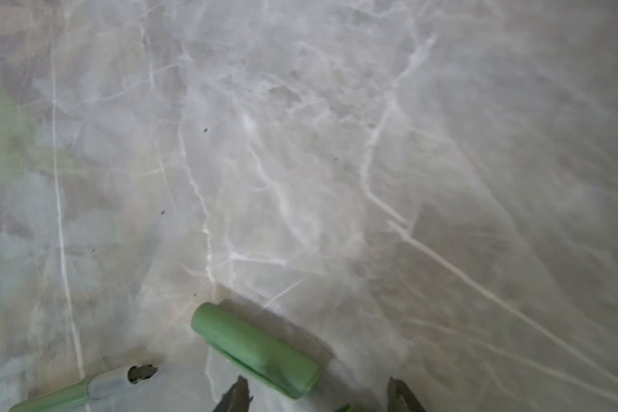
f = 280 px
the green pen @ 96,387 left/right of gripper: left
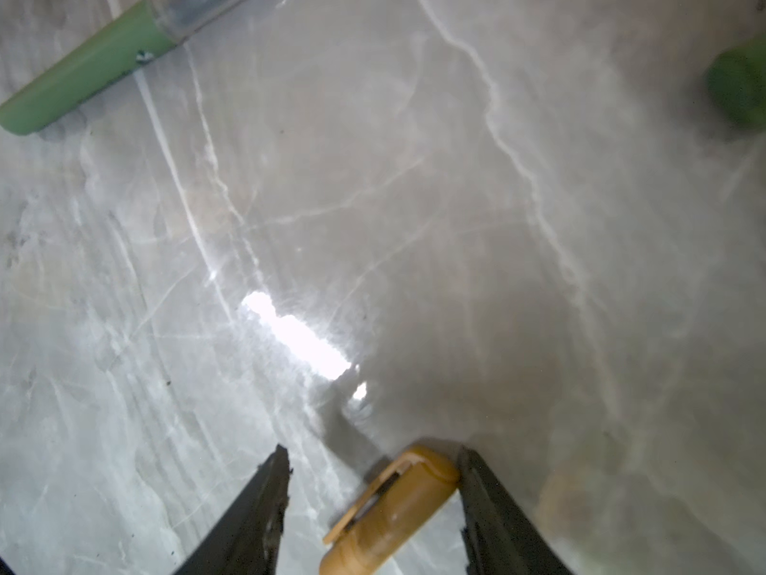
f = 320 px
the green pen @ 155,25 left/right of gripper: left
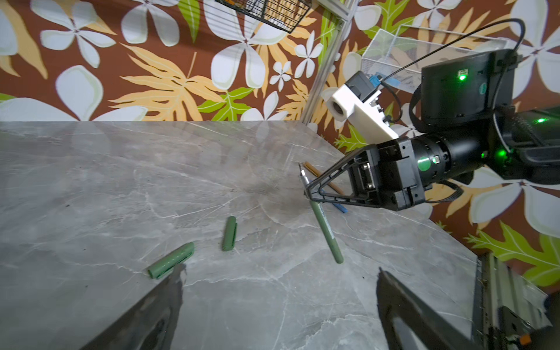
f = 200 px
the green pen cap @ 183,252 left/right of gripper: left
